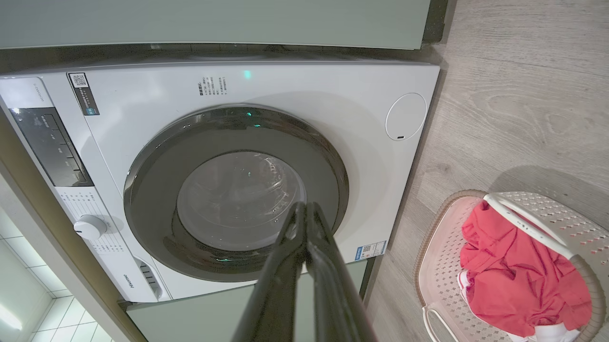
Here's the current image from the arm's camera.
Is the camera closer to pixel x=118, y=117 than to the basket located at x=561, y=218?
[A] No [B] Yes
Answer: A
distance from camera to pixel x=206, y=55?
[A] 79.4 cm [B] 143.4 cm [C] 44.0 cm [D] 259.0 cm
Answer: C
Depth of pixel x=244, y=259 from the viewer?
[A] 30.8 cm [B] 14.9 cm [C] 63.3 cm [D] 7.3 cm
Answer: C
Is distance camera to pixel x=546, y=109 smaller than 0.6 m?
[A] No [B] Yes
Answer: B
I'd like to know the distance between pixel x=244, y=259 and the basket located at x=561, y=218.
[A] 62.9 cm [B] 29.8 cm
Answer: A
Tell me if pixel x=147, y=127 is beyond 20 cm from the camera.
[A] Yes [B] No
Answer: A
